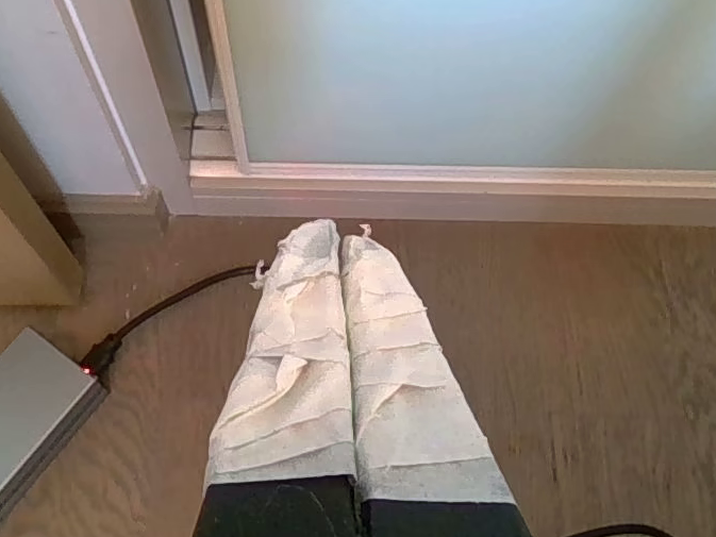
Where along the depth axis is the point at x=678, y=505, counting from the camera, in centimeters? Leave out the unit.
70.9
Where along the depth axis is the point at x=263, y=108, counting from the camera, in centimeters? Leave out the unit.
66.4
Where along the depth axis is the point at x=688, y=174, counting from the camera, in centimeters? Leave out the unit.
78.8
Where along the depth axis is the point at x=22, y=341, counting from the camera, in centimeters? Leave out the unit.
66.7
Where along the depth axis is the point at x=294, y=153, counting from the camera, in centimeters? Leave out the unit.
74.2
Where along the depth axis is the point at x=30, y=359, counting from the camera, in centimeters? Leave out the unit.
66.6
